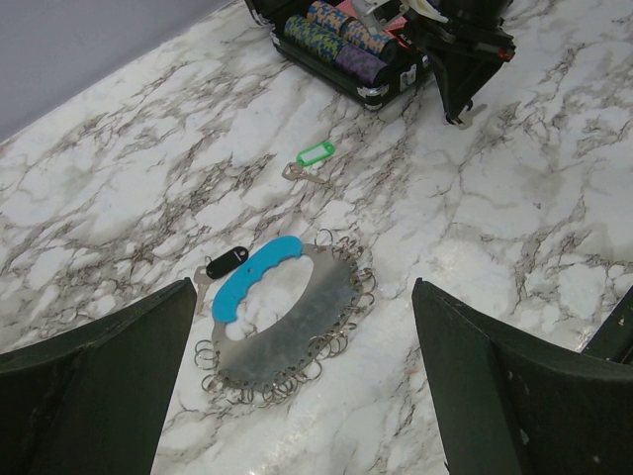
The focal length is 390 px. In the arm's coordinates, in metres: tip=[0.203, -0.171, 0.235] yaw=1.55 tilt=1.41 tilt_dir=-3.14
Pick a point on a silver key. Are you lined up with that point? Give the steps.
Silver key: at (293, 172)
Where the gripper would land, going straight down: (345, 391)
Offset right in the picture ≈ -0.053 m
Offset up in the picture ≈ 0.247 m
Picture right, in the arm's axes = (cos(yaw), sin(yaw)) = (cos(1.55), sin(1.55)) = (0.021, 1.000)
Picture up, in the arm's axes = (-sin(yaw), cos(yaw)) = (-1.000, 0.021)
Move = offset right × picture right + offset up × picture up = -0.053 × (0.021, 1.000) + 0.247 × (-1.000, 0.021) = (-0.248, -0.048) m
Goal = tip + move = (0.203, -0.171) + (-0.248, -0.048) = (-0.045, -0.219) m
Length of the move = √((-0.248)² + (-0.048)²) = 0.253 m
Lined up (within 0.02 m)? 0.253 ≥ 0.02, so no
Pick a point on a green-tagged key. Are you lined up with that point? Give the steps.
Green-tagged key: at (319, 152)
Where the gripper would land, going straight down: (345, 391)
Offset right in the picture ≈ -0.021 m
Offset up in the picture ≈ 0.273 m
Picture right, in the arm's axes = (cos(yaw), sin(yaw)) = (cos(1.55), sin(1.55)) = (0.021, 1.000)
Picture up, in the arm's axes = (-sin(yaw), cos(yaw)) = (-1.000, 0.021)
Move = offset right × picture right + offset up × picture up = -0.021 × (0.021, 1.000) + 0.273 × (-1.000, 0.021) = (-0.273, -0.015) m
Goal = tip + move = (0.203, -0.171) + (-0.273, -0.015) = (-0.070, -0.186) m
Length of the move = √((-0.273)² + (-0.015)²) = 0.273 m
Lined up (within 0.02 m)? 0.273 ≥ 0.02, so no
